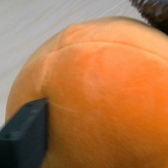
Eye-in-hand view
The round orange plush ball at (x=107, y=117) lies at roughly 7.8 centimetres from the camera.
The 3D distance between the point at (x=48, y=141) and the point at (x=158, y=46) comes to 6.0 centimetres.
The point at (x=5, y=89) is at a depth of 23.1 centimetres.
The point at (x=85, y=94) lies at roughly 8.2 centimetres from the camera.
